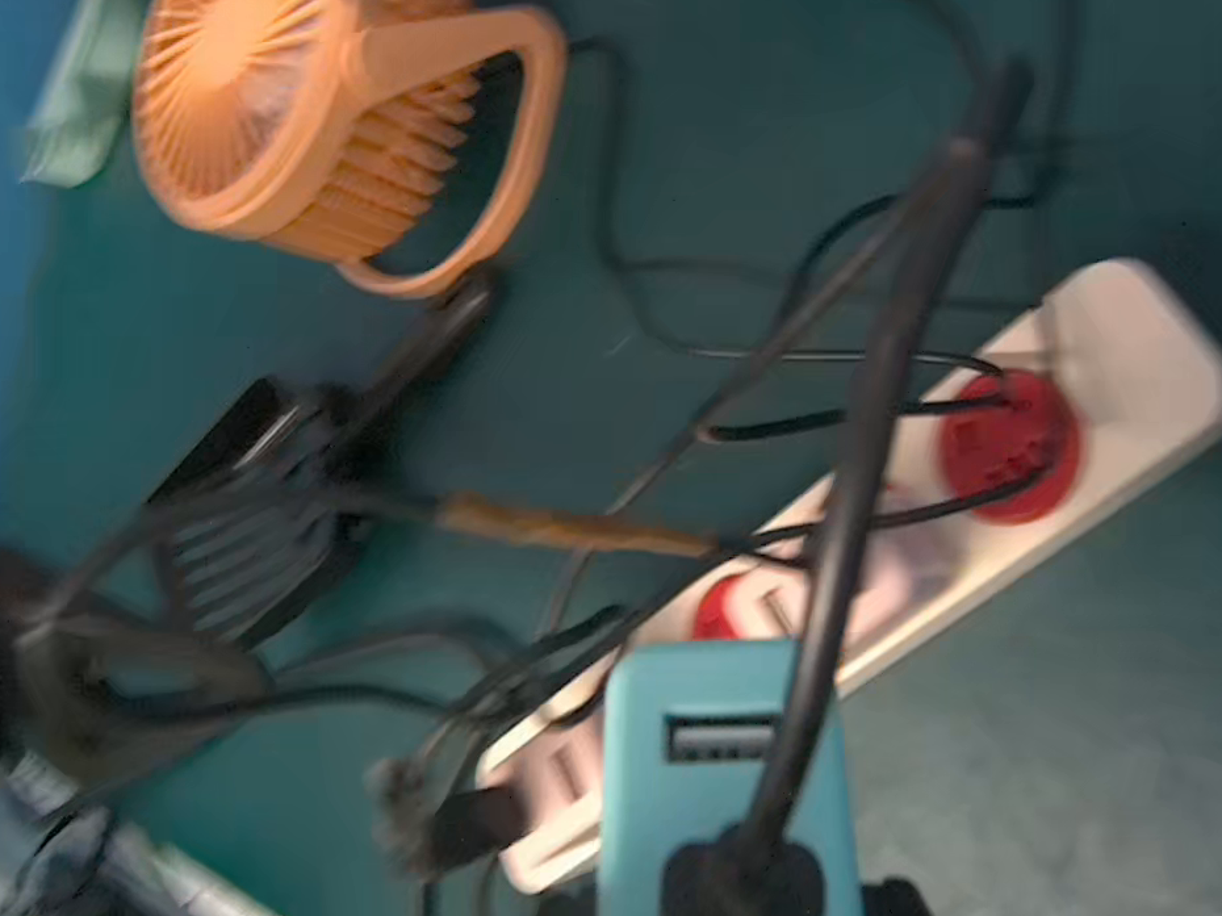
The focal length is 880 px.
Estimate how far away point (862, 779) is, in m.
0.26
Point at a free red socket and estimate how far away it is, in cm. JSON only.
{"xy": [991, 447], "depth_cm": 22.6}
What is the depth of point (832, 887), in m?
0.08
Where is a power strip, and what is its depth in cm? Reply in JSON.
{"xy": [1139, 366], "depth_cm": 21.2}
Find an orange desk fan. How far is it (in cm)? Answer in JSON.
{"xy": [317, 30], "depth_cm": 30.7}
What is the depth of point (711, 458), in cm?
30.5
